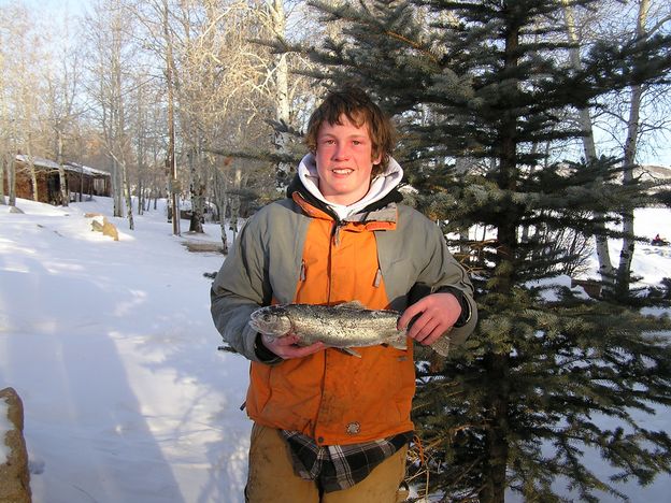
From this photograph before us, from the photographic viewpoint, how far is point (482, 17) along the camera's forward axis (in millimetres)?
3616

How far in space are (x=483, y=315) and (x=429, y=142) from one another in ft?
4.57

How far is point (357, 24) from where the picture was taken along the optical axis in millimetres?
3500

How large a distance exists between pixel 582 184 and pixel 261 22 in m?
10.2

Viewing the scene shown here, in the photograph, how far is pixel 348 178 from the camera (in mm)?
2041

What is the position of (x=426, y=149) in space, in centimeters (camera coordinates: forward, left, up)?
(388, -73, 81)

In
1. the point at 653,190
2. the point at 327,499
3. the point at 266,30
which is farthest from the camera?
the point at 266,30

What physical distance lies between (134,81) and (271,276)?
1067 inches

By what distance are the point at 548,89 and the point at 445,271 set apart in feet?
6.64

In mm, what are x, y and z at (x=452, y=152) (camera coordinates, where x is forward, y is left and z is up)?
(3696, -889, 758)

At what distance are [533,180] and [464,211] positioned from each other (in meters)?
0.79

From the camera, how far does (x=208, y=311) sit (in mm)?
9323

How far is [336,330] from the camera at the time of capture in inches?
70.2

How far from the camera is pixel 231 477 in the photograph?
4274 millimetres

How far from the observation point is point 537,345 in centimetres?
331

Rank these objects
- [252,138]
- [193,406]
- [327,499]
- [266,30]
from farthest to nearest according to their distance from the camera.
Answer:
1. [252,138]
2. [266,30]
3. [193,406]
4. [327,499]

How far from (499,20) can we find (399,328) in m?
2.40

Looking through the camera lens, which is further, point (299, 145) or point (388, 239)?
point (299, 145)

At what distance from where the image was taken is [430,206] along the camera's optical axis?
3.04 meters

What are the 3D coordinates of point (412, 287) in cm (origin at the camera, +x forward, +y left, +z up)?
(214, -34, -16)

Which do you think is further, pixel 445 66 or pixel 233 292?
pixel 445 66

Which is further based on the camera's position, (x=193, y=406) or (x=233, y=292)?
(x=193, y=406)

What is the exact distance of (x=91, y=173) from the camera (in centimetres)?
5397
